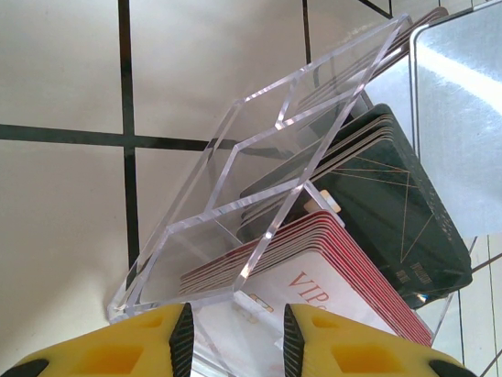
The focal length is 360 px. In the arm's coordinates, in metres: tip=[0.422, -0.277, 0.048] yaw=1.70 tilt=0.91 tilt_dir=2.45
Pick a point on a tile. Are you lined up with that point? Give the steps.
Tile: at (30, 49)
Going straight down, the gripper lands at: (161, 300)
Error right in the picture ≈ -0.043 m
Error up in the picture ≈ 0.073 m
Picture right, in the arm's axes = (cos(yaw), sin(yaw)) = (cos(1.70), sin(1.70)) = (-0.129, 0.992)
Picture up, in the arm's axes = (-sin(yaw), cos(yaw)) = (-0.992, -0.129)
Move = error right × picture right + error up × picture up = -0.043 × (-0.129, 0.992) + 0.073 × (-0.992, -0.129) = (-0.067, -0.052) m
Target = tip + move = (0.422, -0.277) + (-0.067, -0.052) = (0.355, -0.329) m
Length of the move = √((-0.067)² + (-0.052)²) = 0.085 m
Lined up (within 0.02 m)? 0.085 ≥ 0.02, so no
